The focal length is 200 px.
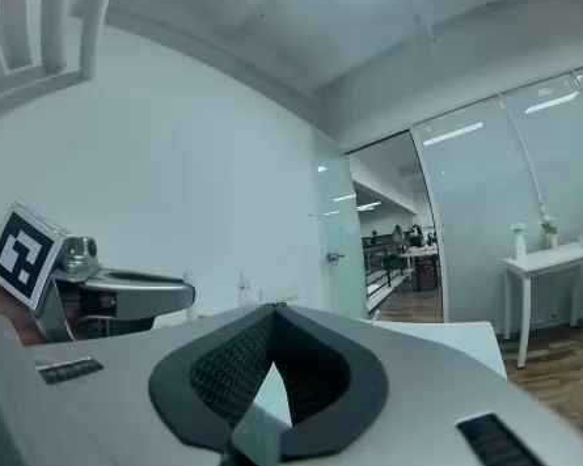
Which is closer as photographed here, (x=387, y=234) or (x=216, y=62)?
(x=216, y=62)

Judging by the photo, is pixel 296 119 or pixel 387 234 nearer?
pixel 296 119

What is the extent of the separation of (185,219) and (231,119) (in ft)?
2.663

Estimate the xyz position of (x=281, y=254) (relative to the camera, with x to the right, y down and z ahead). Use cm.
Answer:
(-7.5, 15.9, 144.8)

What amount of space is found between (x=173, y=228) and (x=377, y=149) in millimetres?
2600

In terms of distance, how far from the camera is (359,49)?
1.708 m

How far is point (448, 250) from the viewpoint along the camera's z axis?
169.9 centimetres

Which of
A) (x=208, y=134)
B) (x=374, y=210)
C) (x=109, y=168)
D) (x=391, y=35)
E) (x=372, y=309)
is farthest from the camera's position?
(x=374, y=210)

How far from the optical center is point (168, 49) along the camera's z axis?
87.1 centimetres

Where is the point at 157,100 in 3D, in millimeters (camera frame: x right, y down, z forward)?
(-787, -764, 851)

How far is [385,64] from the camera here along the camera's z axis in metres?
1.930

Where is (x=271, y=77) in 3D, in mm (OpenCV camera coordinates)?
(-225, -1951, 2028)

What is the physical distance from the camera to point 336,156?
219.5 cm

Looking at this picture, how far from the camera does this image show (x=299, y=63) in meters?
1.908

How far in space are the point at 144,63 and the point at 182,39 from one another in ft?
2.184

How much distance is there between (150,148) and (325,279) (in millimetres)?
1671

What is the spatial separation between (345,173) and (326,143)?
44.1 centimetres

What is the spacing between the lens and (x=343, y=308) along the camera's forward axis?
1900 millimetres

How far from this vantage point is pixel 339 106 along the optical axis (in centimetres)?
244.6

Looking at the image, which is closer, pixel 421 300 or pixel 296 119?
pixel 296 119

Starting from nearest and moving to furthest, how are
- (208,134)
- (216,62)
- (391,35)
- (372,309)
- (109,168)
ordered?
(109,168) → (208,134) → (216,62) → (391,35) → (372,309)

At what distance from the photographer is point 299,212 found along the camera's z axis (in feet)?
5.435

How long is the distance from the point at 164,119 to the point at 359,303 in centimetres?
240.2
